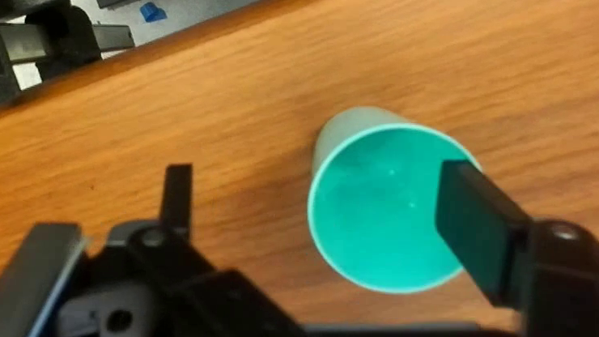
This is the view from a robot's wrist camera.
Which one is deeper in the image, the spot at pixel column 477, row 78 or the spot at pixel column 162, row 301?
spot at pixel column 477, row 78
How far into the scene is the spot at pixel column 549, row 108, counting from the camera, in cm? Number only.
24.0
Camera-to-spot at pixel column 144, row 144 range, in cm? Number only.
24.0
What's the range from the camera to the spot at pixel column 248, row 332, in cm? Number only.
8.8
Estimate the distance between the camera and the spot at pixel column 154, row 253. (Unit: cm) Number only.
11.4
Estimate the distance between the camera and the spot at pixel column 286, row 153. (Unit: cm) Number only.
24.2
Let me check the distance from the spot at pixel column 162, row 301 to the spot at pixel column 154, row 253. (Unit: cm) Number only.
2.2
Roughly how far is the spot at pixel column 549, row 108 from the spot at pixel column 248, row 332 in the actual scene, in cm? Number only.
18.9
